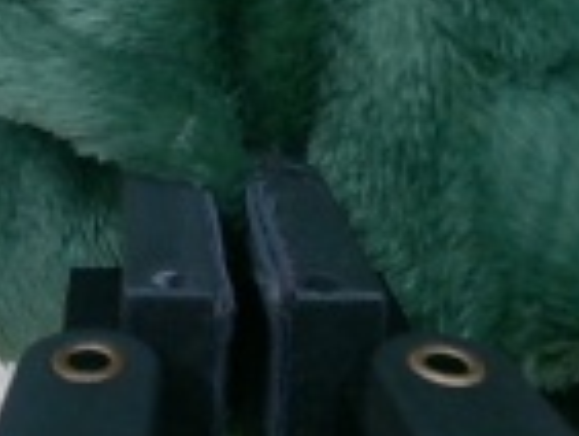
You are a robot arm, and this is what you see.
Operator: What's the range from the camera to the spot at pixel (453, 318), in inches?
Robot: 3.7 inches
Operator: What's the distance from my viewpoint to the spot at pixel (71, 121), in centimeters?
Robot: 8.8 centimeters
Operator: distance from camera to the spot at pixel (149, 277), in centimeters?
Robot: 7.4 centimeters
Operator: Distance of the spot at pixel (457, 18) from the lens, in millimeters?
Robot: 109 millimeters
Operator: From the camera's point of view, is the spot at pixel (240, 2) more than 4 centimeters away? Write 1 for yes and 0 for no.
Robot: 1
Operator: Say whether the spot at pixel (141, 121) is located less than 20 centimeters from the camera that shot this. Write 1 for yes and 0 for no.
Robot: 1
